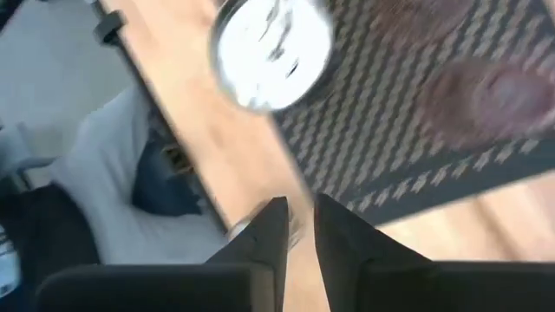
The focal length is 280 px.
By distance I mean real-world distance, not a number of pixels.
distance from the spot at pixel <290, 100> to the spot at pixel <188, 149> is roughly 32.8 centimetres
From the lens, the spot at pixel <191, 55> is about 42.9 centimetres away.
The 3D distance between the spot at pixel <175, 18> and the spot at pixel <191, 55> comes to 6.1 centimetres.
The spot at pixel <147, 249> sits 76.3 centimetres from the camera.
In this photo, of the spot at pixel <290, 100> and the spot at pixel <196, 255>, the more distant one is the spot at pixel <196, 255>.
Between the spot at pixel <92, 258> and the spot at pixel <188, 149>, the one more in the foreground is the spot at pixel <188, 149>.
